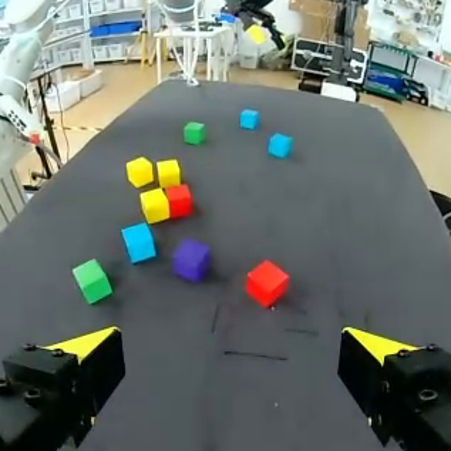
the red cube @ 266,283 aperture needed	3.9 centimeters
the purple cube @ 194,255 distance to camera	30.7 centimeters
the green cube @ 93,280 distance from lens	27.0 centimeters
